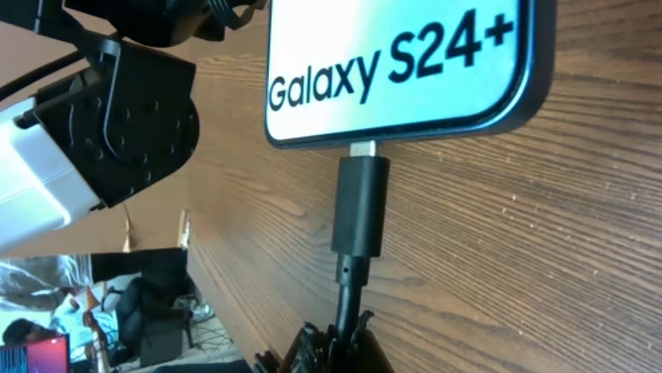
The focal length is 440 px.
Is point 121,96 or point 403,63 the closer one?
point 403,63

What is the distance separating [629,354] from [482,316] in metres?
0.09

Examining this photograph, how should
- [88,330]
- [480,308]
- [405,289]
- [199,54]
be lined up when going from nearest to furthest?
[480,308], [405,289], [199,54], [88,330]

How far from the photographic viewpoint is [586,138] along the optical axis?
8.67 inches

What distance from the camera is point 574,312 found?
0.742ft

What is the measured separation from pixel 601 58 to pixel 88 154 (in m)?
0.26

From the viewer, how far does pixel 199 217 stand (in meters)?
0.82

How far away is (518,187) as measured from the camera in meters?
0.25

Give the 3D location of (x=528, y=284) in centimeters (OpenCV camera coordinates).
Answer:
(11.6, 5.7, 24.9)

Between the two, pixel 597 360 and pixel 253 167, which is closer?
pixel 597 360

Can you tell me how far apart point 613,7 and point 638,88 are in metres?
0.04

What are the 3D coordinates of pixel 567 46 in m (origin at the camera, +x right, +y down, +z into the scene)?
(0.128, -0.076, 0.228)

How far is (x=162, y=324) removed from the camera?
3.71 metres

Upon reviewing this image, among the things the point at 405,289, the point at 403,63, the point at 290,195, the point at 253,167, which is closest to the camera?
the point at 403,63

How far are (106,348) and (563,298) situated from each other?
149.23 inches

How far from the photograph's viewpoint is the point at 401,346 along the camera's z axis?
34.4 centimetres

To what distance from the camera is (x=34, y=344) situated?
2.76m

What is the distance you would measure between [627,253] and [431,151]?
143 millimetres

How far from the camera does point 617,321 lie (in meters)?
0.21

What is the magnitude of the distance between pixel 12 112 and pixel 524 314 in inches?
11.61

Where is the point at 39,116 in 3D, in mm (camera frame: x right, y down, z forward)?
(-131, -31, 199)

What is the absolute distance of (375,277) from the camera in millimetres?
371

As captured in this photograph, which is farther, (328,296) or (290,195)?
(290,195)
